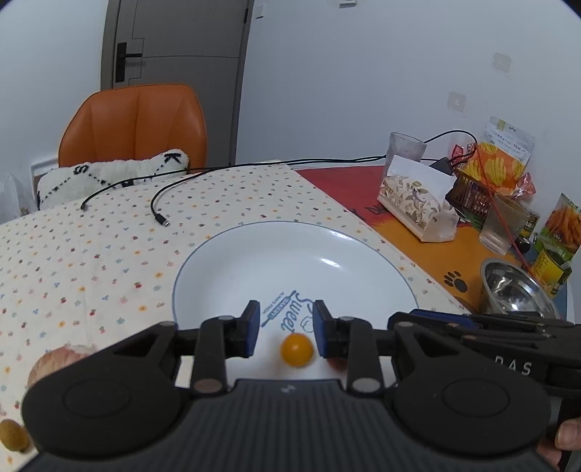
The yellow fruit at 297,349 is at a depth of 7.3 inches.
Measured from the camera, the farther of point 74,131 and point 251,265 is point 74,131.
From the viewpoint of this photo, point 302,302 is 9.9 inches away.
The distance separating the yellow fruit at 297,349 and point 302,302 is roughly 2.8 inches.
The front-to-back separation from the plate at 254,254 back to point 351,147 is 28.5 inches.
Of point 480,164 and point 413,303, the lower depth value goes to point 413,303.
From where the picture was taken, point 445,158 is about 20.0 inches away.
